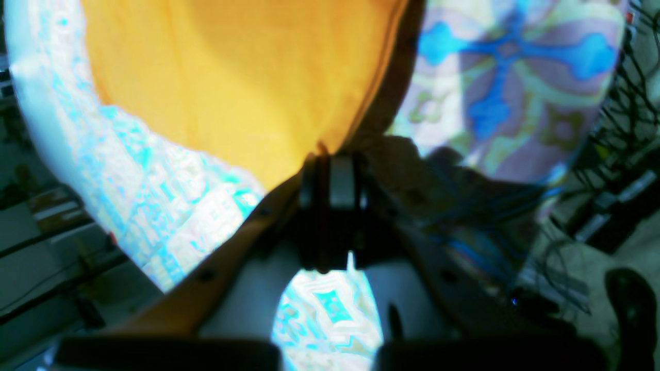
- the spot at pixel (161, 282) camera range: 56 centimeters
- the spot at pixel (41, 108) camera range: 67 centimeters
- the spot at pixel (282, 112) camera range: 15 centimeters
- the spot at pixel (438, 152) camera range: 12 centimeters
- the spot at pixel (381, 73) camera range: 11 centimeters
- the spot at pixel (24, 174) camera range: 266 centimeters
